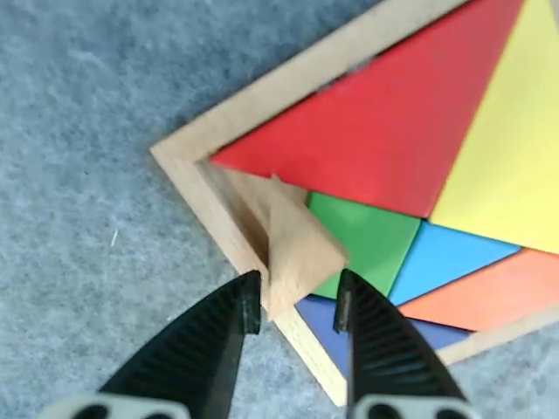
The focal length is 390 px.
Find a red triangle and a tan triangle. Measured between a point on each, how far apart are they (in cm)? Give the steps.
Red triangle: at (373, 140), depth ≈ 11.1 cm
Tan triangle: at (306, 253), depth ≈ 12.4 cm
Difference in the image plane ≈ 3.8 cm
Depth difference = 12.4 − 11.1 = 1.3 cm
Distance = √(difference in the image plane² + depth difference²) = √(3.8² + 1.3²) = 4.0 cm
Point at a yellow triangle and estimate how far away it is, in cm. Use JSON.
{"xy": [500, 194], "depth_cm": 11.8}
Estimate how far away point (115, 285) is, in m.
0.142
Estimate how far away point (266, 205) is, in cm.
12.7
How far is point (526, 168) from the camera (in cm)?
11.5
